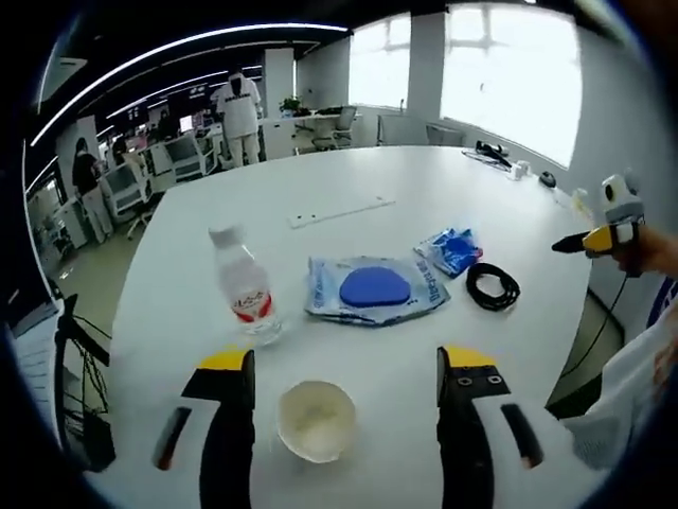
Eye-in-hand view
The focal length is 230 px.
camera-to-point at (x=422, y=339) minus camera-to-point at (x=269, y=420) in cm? roughly 9.1 cm
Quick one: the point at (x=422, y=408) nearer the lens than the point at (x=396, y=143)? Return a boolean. true
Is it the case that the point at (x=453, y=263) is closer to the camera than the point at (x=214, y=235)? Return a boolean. false
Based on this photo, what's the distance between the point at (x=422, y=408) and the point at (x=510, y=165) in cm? roughly 169.1 cm
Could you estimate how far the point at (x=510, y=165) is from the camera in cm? roughly 120.5 cm
